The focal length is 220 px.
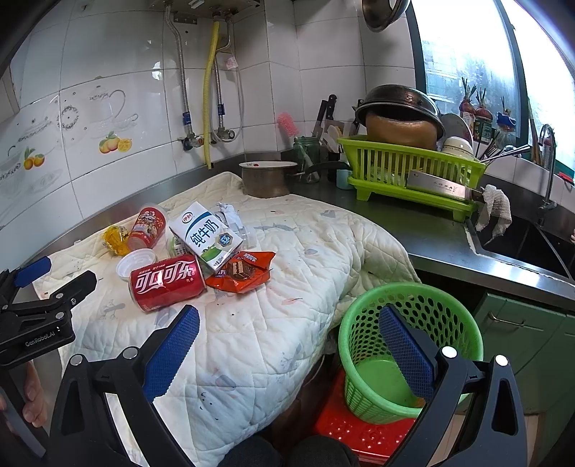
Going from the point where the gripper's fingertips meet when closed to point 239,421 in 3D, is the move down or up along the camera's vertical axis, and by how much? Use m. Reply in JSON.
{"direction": "down", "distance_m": 0.143}

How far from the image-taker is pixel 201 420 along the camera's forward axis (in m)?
0.15

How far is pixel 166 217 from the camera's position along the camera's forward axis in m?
0.56

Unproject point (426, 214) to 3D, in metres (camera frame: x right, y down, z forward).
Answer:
(0.375, -0.079, 0.506)

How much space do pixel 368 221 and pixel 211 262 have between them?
337 millimetres

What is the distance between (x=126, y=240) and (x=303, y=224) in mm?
401

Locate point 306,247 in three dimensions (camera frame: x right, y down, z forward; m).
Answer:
(0.035, 0.006, 0.398)

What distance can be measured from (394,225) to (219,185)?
0.55 meters

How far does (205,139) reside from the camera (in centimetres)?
62.7

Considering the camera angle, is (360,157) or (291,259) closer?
(291,259)

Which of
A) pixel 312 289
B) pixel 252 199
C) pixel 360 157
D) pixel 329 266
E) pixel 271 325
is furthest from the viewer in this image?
pixel 252 199

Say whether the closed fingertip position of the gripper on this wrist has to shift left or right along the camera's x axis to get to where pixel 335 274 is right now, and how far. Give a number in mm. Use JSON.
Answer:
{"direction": "right", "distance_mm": 76}

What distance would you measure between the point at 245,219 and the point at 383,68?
79.5 cm

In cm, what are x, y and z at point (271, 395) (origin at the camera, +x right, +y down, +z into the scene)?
(-1.7, 16.9, 20.5)

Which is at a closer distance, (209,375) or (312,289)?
(209,375)

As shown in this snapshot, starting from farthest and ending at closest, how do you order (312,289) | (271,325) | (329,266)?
(329,266)
(312,289)
(271,325)

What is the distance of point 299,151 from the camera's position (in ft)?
2.40

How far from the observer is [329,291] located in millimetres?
320

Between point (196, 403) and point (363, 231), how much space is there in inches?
15.88

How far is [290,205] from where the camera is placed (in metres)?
0.58

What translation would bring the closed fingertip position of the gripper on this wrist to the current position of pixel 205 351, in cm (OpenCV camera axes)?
(-9.7, 8.9, 9.6)

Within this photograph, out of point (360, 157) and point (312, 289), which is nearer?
point (312, 289)

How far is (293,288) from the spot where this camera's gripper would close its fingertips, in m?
0.18

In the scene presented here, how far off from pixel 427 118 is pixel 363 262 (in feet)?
1.33

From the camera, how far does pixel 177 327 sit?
0.09 meters

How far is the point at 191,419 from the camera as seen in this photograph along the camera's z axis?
0.15 metres

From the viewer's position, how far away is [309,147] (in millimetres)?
728
